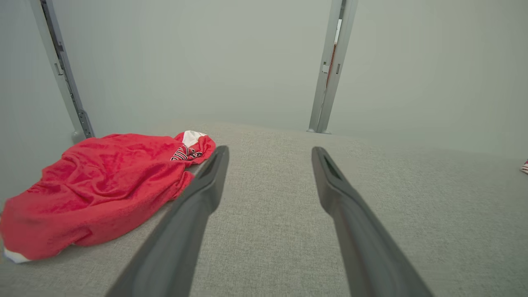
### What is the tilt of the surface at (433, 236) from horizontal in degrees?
approximately 0°

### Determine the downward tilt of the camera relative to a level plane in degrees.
approximately 33°

